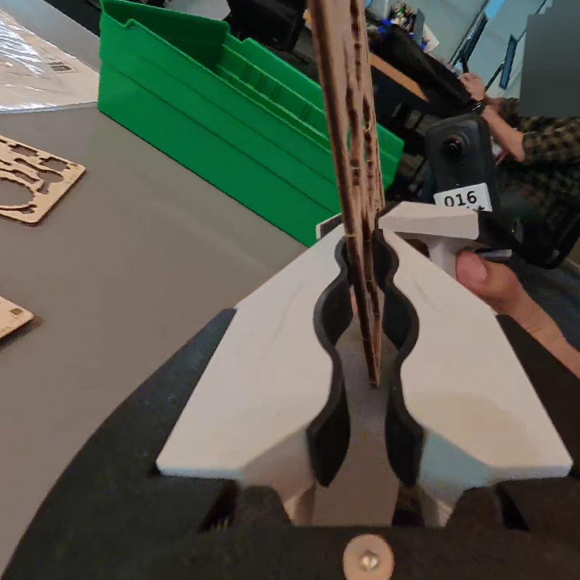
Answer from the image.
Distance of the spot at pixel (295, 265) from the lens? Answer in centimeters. 11.2 centimeters
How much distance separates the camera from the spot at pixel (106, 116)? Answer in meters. 0.464 meters
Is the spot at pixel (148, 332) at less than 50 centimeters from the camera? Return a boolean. true
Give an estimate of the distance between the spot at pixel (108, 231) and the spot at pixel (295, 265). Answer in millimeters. 265 millimeters
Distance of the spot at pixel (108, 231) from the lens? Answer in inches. 13.5 inches
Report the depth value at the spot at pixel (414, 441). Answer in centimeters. 6.9 centimeters
